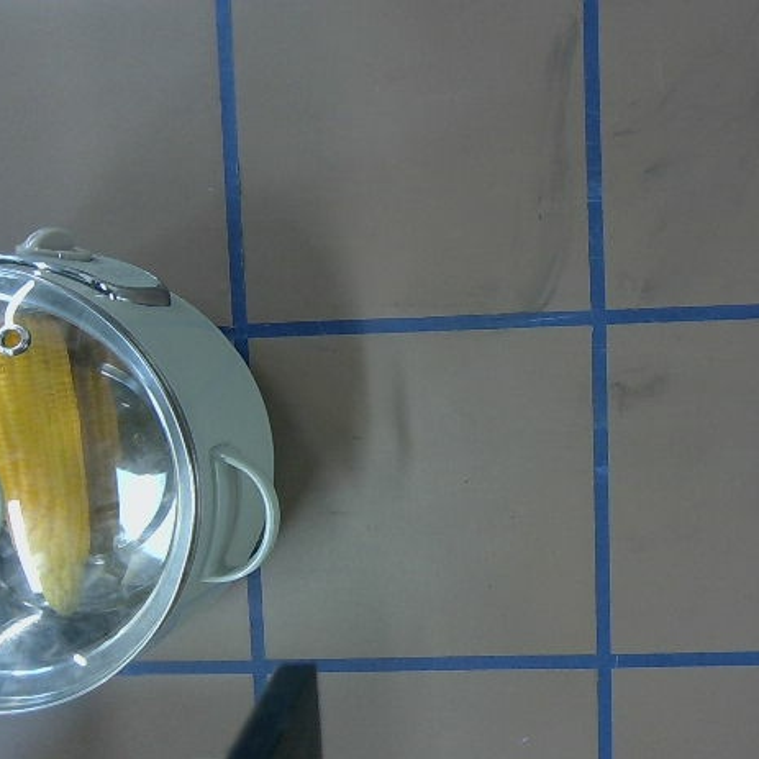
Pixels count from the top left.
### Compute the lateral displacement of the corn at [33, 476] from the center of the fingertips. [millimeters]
Lining my fingers up with the corn at [33, 476] takes a sideways move of 276 millimeters left.

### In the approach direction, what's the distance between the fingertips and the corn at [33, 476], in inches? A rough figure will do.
The forward offset of the corn at [33, 476] from the gripper's fingertips along the tool axis is 11 inches.

